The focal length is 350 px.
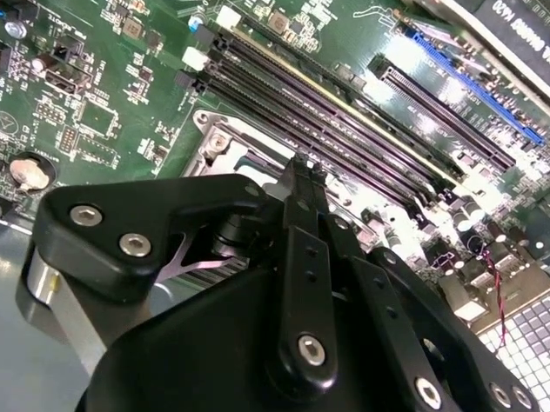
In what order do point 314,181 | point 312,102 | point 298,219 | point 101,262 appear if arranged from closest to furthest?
point 101,262 → point 298,219 → point 314,181 → point 312,102

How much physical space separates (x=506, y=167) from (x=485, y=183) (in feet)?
0.06

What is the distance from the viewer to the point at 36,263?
74 mm

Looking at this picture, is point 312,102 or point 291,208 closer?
point 291,208

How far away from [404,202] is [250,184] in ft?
0.38

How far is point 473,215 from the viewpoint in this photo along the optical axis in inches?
7.81

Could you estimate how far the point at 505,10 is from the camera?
8.5 centimetres

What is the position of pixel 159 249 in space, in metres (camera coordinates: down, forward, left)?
(0.009, 0.074, 0.025)

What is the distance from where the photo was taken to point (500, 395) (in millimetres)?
76

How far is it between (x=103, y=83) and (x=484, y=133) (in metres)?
0.19

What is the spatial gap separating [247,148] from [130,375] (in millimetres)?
136

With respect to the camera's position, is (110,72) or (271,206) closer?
(271,206)

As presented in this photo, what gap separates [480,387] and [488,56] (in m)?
0.08

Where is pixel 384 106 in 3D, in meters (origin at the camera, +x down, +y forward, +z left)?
(-0.049, 0.169, -0.054)

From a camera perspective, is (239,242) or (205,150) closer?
(239,242)

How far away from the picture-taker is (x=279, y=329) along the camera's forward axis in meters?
0.06

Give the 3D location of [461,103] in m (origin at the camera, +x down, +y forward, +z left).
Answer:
(-0.051, 0.168, -0.092)

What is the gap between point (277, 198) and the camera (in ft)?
0.41

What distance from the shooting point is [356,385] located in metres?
0.07

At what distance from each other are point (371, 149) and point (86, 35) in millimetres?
146

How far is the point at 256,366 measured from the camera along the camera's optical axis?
6.3cm

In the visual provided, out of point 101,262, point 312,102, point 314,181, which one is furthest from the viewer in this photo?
point 312,102

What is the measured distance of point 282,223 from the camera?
10.5 cm
